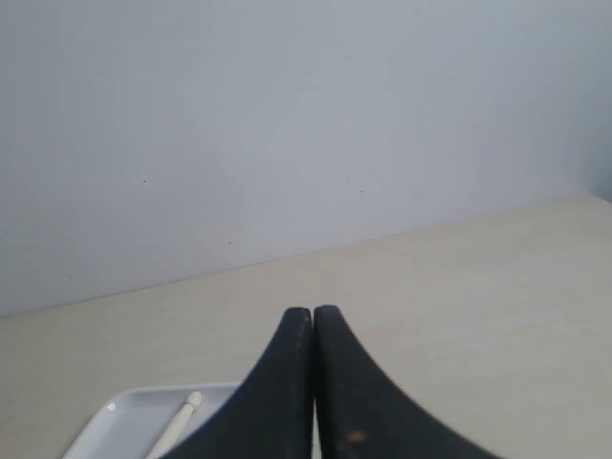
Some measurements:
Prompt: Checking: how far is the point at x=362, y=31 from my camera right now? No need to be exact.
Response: 588 millimetres

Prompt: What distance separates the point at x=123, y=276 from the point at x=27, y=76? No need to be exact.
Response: 296 millimetres

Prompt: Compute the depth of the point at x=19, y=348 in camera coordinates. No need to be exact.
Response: 617 millimetres

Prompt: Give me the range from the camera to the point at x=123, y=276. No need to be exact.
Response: 701 millimetres

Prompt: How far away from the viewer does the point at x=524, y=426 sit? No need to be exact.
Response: 356 millimetres

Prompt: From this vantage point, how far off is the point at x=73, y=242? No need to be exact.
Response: 669 millimetres

